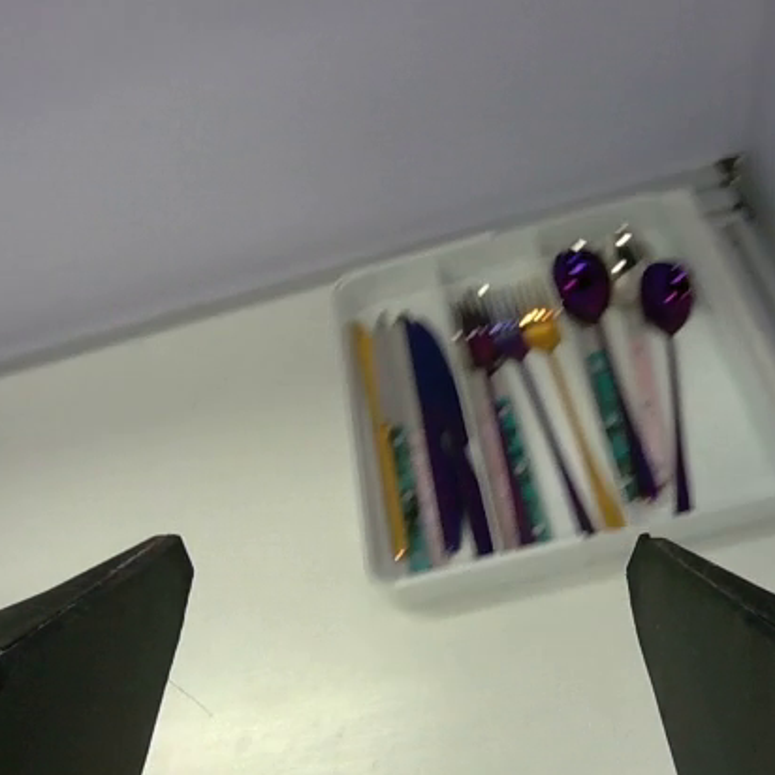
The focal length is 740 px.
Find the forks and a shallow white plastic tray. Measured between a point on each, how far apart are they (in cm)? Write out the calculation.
Forks: at (570, 424), depth ~ 51.1 cm
Shallow white plastic tray: at (734, 424), depth ~ 48.6 cm
Offset across the image ~ 10.3 cm
Depth offset = 51.1 - 48.6 = 2.5 cm
Distance = sqrt(offset across the image**2 + depth offset**2) = sqrt(10.3**2 + 2.5**2) = 10.6 cm
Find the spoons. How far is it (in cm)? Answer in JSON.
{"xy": [668, 300], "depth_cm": 52.3}
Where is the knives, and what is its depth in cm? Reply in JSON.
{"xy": [439, 442], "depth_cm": 52.6}
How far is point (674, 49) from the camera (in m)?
0.533
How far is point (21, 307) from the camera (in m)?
0.668
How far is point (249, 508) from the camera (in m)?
0.551
